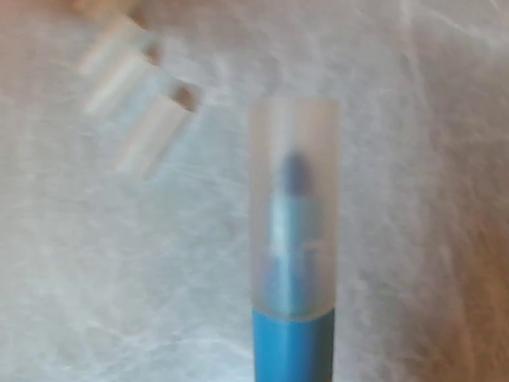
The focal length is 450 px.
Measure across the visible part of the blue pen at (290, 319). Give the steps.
Physical size ~ 1.4 cm
Edge pixels: (253, 319), (333, 319)
Size in the image = 333 - 253 = 80 px
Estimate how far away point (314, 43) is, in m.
0.152
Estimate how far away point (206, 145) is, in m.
0.166
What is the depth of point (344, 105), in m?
0.145
